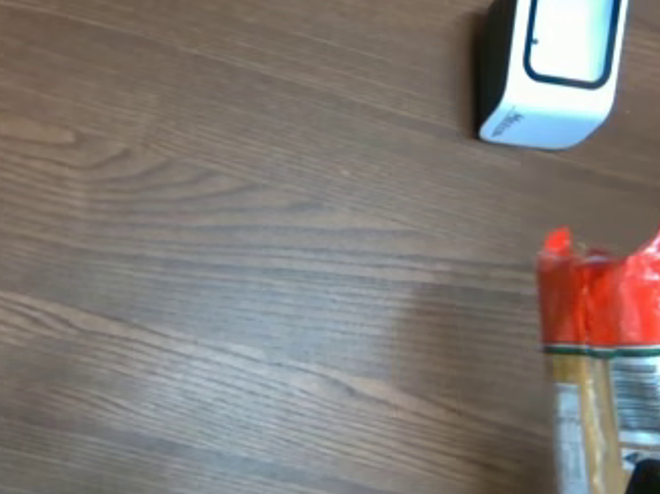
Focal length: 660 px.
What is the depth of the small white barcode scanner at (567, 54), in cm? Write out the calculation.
True span ≈ 10.8 cm
Endpoints: (477, 41), (619, 62)
Span in the image = √((619 - 477)² + (62 - 41)²) = 144 px
Depth = focal length × true span / span in the image = 660 × 10.8 / 144 = 49.5 cm
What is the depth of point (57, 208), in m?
0.452
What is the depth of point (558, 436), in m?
0.351
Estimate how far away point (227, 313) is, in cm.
45.9
